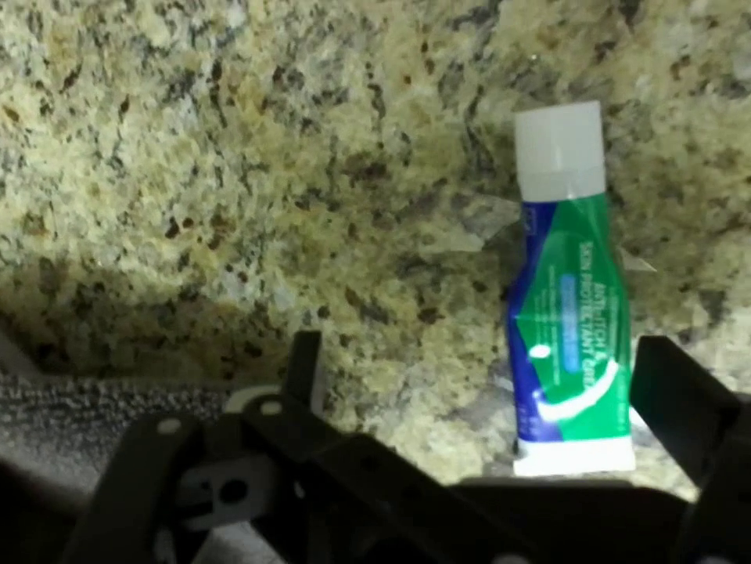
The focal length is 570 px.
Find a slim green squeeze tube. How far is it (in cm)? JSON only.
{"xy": [568, 306], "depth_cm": 16.7}
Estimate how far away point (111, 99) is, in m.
0.20
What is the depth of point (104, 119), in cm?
20.7
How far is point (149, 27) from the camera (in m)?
0.20
